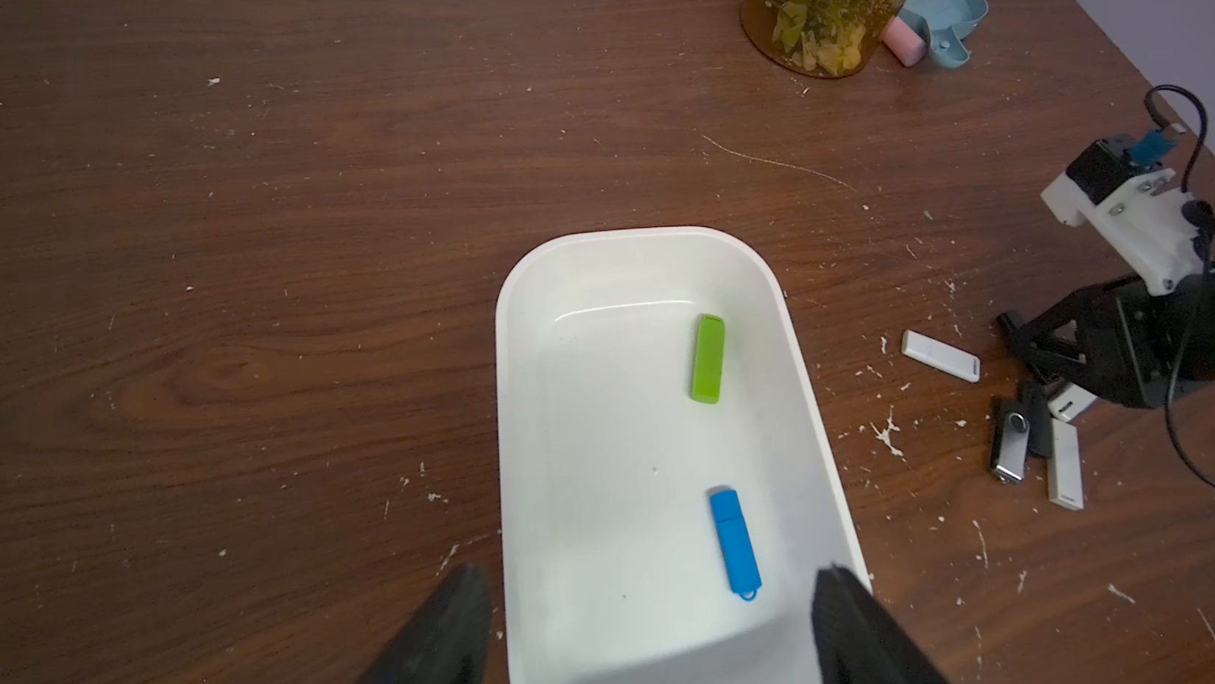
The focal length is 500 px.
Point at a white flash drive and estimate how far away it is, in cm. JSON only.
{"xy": [931, 351], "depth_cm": 36.5}
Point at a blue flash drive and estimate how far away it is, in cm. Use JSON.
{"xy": [744, 578], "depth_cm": 27.8}
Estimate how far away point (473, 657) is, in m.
0.085
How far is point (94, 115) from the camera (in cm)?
35.9
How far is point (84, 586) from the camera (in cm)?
24.3
